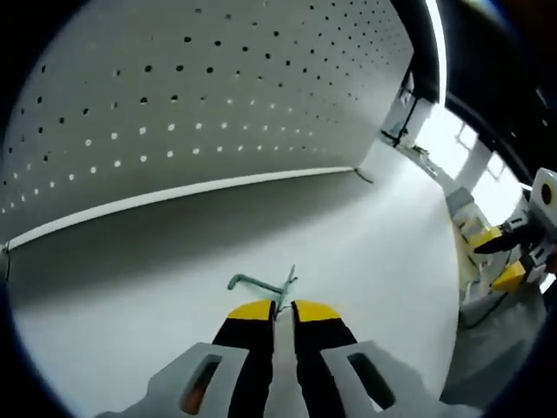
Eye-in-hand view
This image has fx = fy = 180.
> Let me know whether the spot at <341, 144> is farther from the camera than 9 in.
yes
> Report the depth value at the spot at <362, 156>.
15.7 in from the camera.
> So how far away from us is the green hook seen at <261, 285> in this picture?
It's roughly 5.2 in from the lens.
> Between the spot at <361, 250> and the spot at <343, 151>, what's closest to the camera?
Should be the spot at <361, 250>.
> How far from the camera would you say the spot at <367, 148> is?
I'd say 15.4 in.
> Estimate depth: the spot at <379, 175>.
Maybe 19.0 in.
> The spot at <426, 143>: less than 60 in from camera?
no
